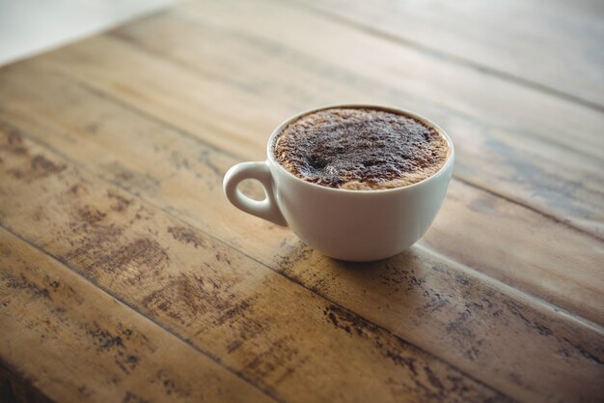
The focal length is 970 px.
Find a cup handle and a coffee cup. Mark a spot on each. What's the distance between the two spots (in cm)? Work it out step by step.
Cup handle: pixel (249, 203), depth ≈ 55.4 cm
Coffee cup: pixel (343, 207), depth ≈ 50.7 cm
Gap in the image plane ≈ 5.2 cm
Depth gap = 55.4 − 50.7 = 4.7 cm
Distance = √(gap in the image plane² + depth gap²) = √(5.2² + 4.7²) = 7.0 cm
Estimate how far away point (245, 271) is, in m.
0.547
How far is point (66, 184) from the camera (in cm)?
62.1
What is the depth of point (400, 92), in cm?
73.6
